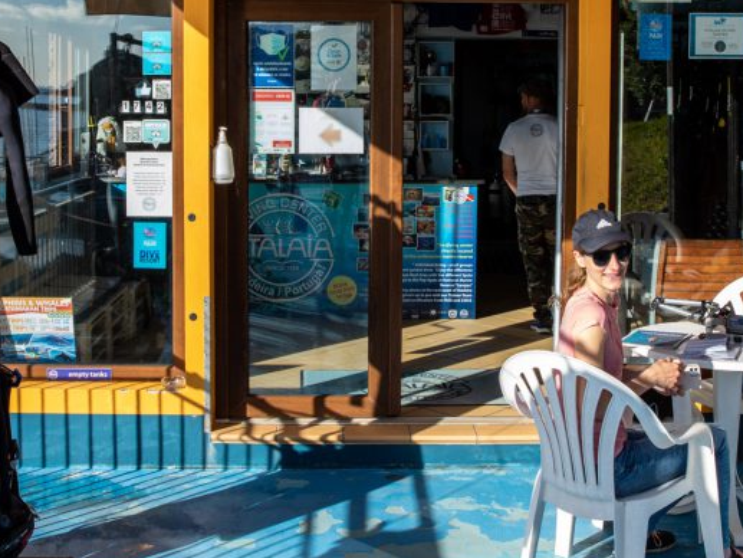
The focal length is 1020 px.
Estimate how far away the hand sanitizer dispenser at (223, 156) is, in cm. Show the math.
Edge pixels: (225, 127), (223, 185)
Real size ≈ 30.3 cm
Size in pixels = √((225 - 223)² + (185 - 127)²) = 58 px
Distance from the camera = focal length · real size / size in pixels = 1020 · 30.3 / 58 = 532.9 cm
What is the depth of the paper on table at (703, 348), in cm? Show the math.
Edge pixels: (677, 350), (736, 350)
Real size ≈ 24.9 cm
Size in pixels = 736 - 677 = 59 px
Distance from the camera = focal length · real size / size in pixels = 1020 · 24.9 / 59 = 430.5 cm
